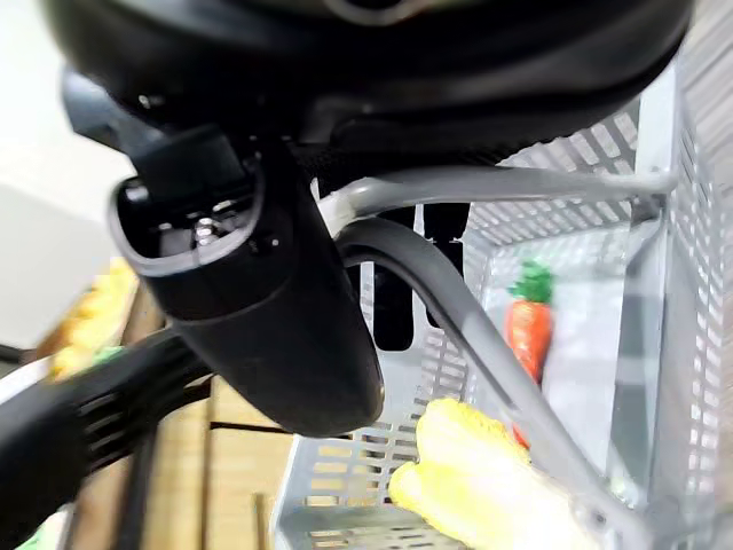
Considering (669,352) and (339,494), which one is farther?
(339,494)

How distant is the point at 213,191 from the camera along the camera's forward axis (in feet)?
0.170

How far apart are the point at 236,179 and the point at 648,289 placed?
178 mm

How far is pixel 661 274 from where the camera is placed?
0.150 metres

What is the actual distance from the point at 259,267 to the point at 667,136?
20.0 cm

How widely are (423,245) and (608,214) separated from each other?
29.6 centimetres

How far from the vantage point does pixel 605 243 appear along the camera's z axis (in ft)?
0.999

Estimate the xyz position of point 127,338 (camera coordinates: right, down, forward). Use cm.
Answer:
(-43.0, 9.4, 61.8)

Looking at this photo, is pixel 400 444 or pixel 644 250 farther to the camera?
pixel 400 444

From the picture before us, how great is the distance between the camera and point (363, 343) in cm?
7.4

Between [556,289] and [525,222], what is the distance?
71mm

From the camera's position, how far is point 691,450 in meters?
0.185

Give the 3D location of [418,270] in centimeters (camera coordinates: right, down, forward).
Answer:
(1.2, -0.4, 8.1)

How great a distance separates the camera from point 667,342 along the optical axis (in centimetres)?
14.8

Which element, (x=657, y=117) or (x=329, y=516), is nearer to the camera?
(x=657, y=117)

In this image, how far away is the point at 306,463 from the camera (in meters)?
0.275

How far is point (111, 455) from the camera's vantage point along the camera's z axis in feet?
0.578
